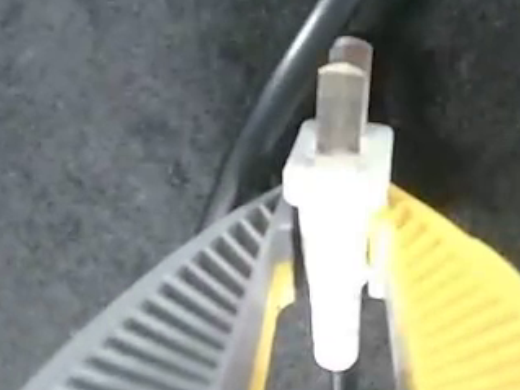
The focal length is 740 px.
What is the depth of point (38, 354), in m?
0.14
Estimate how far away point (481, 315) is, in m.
0.10
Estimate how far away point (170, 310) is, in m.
0.09
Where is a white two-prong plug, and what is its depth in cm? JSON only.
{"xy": [339, 159], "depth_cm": 10.6}
